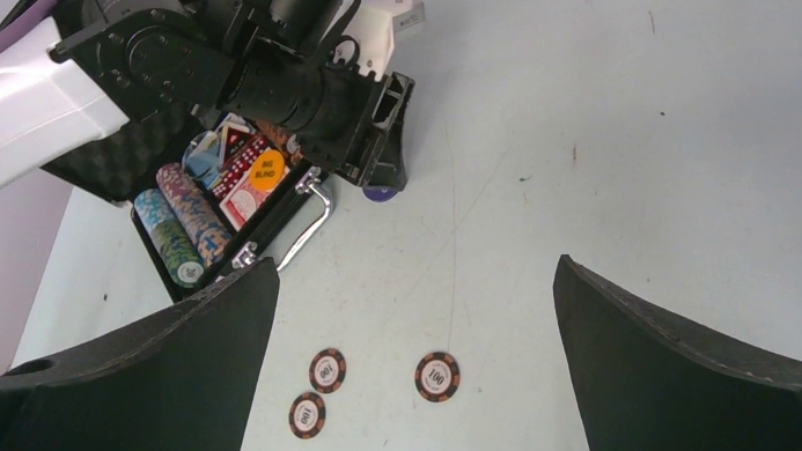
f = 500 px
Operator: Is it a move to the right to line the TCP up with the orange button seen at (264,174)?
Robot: no
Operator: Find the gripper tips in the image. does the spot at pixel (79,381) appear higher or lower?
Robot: The spot at pixel (79,381) is lower in the image.
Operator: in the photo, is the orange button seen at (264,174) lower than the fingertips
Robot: No.
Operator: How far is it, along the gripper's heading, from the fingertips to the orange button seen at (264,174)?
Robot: About 30.6 centimetres along the axis.
